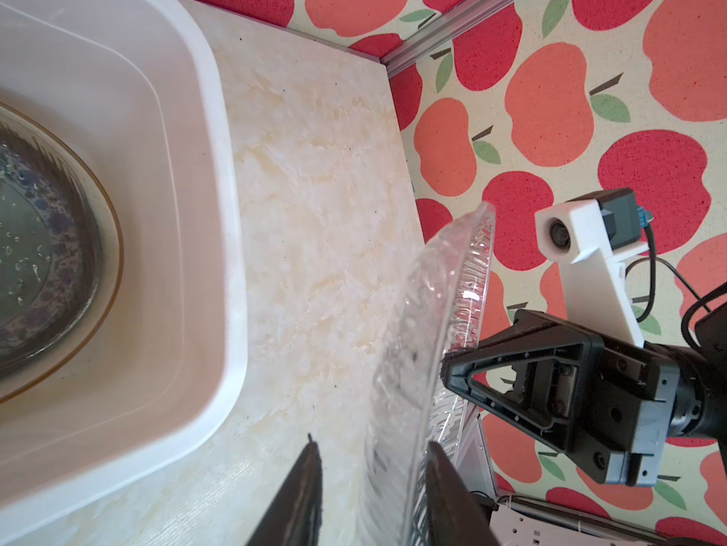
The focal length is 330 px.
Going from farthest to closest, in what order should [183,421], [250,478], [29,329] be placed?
1. [250,478]
2. [29,329]
3. [183,421]

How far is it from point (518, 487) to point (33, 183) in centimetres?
101.9

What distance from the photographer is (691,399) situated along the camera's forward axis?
0.639 ft

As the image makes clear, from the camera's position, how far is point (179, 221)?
8.47 inches

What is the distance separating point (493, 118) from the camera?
2.047 feet

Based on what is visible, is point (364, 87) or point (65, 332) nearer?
point (65, 332)

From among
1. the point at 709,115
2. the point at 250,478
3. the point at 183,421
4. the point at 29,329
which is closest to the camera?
the point at 183,421

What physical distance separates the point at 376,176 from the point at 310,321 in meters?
0.29

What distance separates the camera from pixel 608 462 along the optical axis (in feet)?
0.55

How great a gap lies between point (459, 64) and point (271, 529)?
0.74m

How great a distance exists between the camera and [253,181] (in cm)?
41.1

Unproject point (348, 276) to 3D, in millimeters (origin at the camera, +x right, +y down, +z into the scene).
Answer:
(-24, 5, 521)

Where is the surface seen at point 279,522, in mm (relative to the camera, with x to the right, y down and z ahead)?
(-17, 46, 66)

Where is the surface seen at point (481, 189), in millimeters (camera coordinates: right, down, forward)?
(244, -162, 674)

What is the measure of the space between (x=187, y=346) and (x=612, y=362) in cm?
24.9

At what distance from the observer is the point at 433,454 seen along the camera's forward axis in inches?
3.38

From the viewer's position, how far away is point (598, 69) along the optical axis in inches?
20.17

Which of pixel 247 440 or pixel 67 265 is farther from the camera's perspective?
pixel 247 440

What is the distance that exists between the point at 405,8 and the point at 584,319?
57.1cm

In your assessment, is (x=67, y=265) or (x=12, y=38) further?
(x=67, y=265)

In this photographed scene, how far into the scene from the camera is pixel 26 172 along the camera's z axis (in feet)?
0.71

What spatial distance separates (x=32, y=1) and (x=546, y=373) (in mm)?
329

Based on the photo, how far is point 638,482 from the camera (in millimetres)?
167
